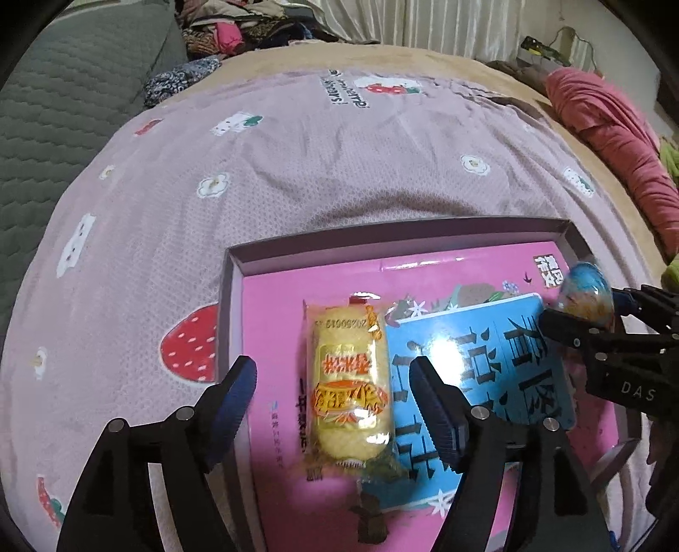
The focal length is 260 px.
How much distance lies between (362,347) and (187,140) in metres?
0.352

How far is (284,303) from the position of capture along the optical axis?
0.167 metres

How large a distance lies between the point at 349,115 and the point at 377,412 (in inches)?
13.08

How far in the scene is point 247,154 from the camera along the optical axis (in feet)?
0.790

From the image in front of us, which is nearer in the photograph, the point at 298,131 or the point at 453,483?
the point at 453,483

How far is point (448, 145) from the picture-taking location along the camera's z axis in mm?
249

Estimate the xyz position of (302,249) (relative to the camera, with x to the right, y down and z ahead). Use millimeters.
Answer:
(-22, -27, 168)

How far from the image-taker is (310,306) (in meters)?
0.166

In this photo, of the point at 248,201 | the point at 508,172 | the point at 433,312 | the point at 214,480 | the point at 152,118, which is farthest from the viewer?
the point at 152,118

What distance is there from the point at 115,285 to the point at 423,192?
0.281 m

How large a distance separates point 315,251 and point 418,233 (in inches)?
2.83

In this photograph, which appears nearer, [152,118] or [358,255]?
[358,255]

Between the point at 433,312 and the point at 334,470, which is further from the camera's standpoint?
the point at 433,312

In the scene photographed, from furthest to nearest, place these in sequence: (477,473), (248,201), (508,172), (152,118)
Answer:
(152,118)
(508,172)
(248,201)
(477,473)

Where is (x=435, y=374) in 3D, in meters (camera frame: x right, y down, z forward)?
(0.039, 0.032, 0.093)

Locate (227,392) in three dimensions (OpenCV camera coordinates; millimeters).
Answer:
(-39, 36, 84)

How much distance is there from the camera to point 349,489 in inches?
4.51

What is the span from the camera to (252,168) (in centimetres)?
22.7

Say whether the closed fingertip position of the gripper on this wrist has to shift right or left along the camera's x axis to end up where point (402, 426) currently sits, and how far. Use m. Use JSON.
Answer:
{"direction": "right", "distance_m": 0.038}

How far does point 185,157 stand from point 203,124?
0.313 feet

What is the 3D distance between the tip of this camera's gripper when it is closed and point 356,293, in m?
0.054

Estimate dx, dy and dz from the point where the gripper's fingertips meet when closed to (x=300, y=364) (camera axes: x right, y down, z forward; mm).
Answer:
(-20, 8, 20)

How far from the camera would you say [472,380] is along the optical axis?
5.54 inches

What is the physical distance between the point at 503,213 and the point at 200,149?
34.0cm

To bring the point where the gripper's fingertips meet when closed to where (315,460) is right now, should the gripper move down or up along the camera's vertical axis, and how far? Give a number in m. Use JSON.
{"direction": "down", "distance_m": 0.058}

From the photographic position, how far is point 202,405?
0.075 metres

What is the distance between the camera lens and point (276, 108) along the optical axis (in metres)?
0.302
